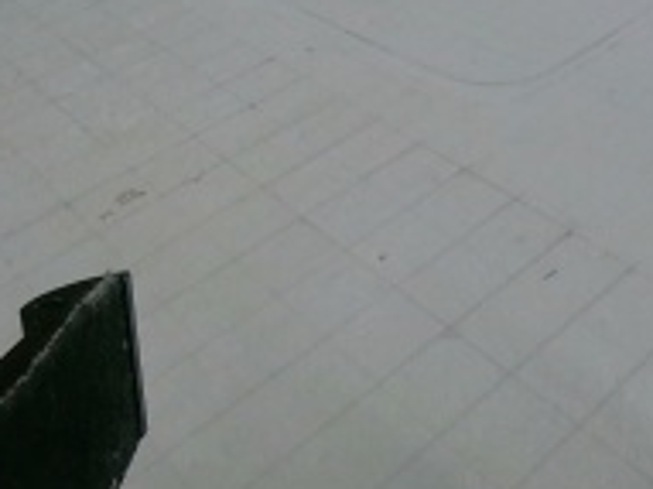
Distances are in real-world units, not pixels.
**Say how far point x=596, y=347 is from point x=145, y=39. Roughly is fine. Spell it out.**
Twenty-two centimetres.

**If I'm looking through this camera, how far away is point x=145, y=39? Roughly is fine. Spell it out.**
Thirty centimetres.

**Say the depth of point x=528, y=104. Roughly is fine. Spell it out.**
Twenty-four centimetres.

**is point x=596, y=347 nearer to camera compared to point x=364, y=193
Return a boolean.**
True

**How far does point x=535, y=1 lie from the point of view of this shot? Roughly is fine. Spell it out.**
Twenty-nine centimetres.

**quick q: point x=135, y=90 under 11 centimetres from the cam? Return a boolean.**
False

